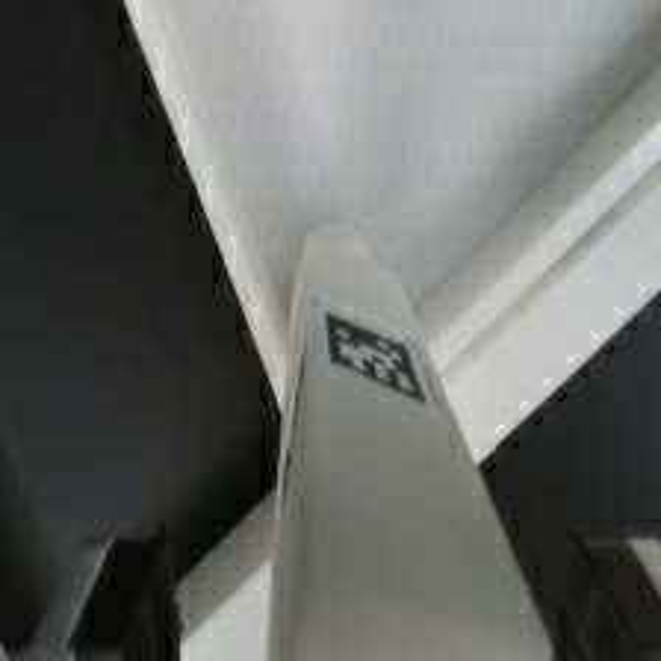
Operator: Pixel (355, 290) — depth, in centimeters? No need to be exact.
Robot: Around 13 cm.
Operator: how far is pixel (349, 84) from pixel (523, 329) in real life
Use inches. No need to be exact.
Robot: The distance is about 3 in.
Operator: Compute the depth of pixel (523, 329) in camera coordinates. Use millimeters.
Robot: About 160 mm.
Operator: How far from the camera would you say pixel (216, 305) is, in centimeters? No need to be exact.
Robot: Estimated at 18 cm.
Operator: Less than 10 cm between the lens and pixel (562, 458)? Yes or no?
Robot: no
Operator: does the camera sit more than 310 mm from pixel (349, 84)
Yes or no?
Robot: no
